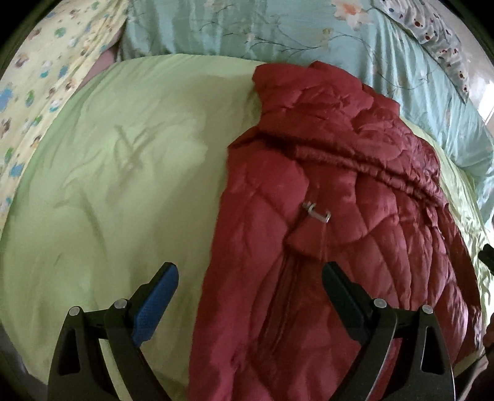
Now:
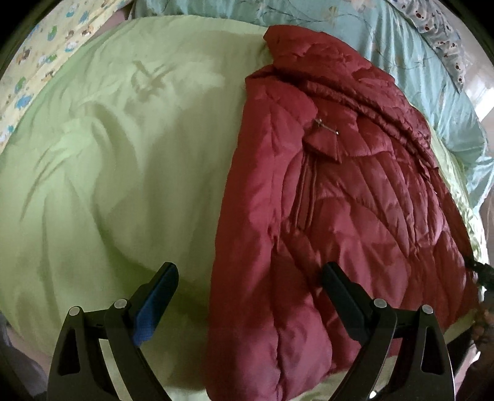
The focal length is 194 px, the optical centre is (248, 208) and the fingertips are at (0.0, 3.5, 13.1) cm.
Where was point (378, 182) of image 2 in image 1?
[369, 272]
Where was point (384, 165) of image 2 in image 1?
[381, 243]
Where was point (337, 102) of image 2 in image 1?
[332, 165]
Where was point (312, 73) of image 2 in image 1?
[301, 136]
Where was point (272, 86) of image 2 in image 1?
[254, 163]
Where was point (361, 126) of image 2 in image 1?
[360, 192]
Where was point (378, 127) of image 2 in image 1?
[380, 186]
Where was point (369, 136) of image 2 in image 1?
[367, 206]
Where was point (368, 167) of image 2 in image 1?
[360, 256]
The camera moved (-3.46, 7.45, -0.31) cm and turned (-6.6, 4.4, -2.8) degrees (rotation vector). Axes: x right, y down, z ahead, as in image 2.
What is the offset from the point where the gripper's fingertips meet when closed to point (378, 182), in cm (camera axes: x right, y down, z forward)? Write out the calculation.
Match in image 1: (369, 272)
Lens distortion: too large to triangulate
Estimated depth ≈ 16.7 cm
Right of the camera ≈ 13.5 cm
Down from the camera ≈ -2.7 cm
Offset = (right, down, depth) − fingertips = (13.5, -2.7, 16.7) − (0.0, 3.5, 13.1) = (13.5, -6.2, 3.6) cm
Would closing now pinch that exact spot? no
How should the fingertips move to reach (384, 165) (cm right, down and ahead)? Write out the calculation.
Match in image 1: (381, 243)
Lens distortion: too large to triangulate
Estimated depth ≈ 18.4 cm
Right of the camera ≈ 16.1 cm
Down from the camera ≈ -5.0 cm
Offset = (right, down, depth) − fingertips = (16.1, -5.0, 18.4) − (0.0, 3.5, 13.1) = (16.1, -8.5, 5.3) cm
Would closing now pinch that exact spot? no
